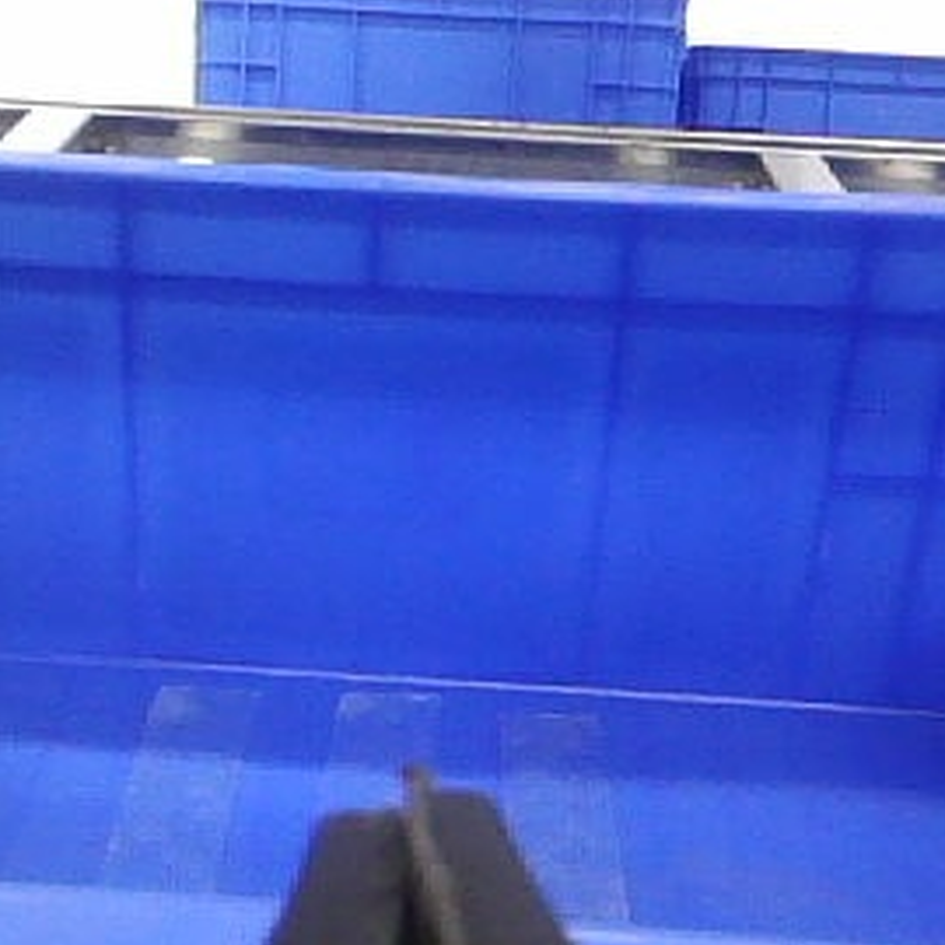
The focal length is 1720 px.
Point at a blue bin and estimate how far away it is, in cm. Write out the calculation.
Location: (288, 36)
Edge pixels: (197, 34), (679, 61)
Size in pixels = sqrt((679 - 197)**2 + (61 - 34)**2) = 483 px
Physical size ~ 41.6 cm
Depth = focal length * physical size / size in pixels = 1720 * 41.6 / 483 = 148.1 cm
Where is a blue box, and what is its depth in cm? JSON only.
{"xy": [848, 96], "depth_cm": 176.6}
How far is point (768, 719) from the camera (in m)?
0.52
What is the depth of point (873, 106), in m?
1.77
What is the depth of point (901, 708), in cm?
52.4
